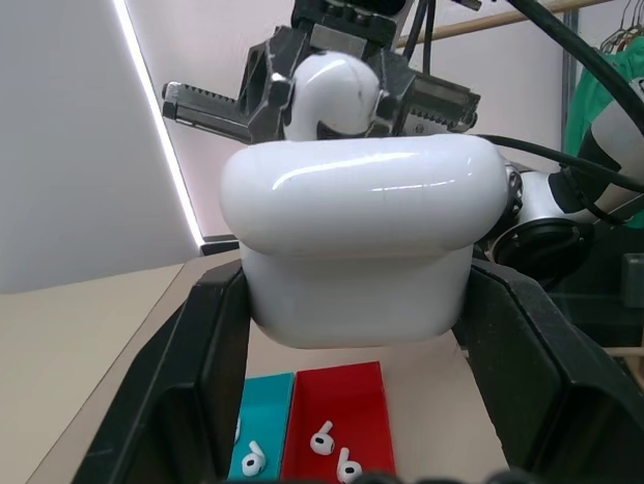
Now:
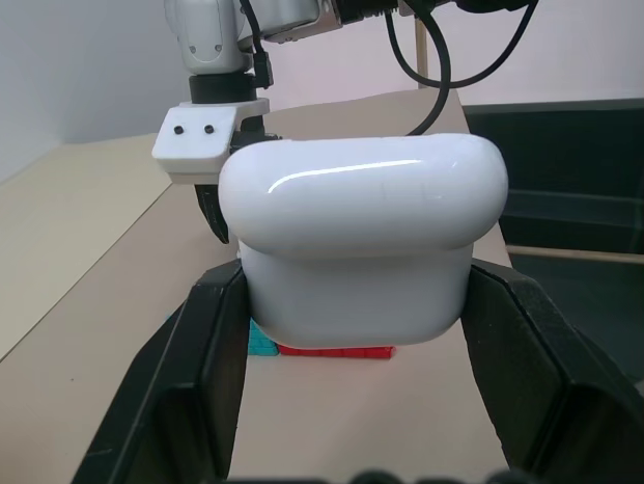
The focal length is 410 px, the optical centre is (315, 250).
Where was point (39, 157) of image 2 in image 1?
out of view
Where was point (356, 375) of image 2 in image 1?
out of view
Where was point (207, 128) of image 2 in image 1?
hidden
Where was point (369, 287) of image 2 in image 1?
moved
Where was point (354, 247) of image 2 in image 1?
moved
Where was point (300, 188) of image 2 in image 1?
moved
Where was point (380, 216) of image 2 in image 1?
moved
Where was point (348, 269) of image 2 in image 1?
moved
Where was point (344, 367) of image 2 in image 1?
out of view
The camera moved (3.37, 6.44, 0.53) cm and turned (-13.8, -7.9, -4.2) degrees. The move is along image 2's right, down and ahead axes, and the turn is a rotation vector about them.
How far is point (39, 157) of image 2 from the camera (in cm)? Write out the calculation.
In image 1: out of view, so can't triangulate
Estimated depth ≈ 75.0 cm
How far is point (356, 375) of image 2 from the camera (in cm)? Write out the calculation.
In image 1: out of view, so can't triangulate
Estimated depth ≈ 22.4 cm
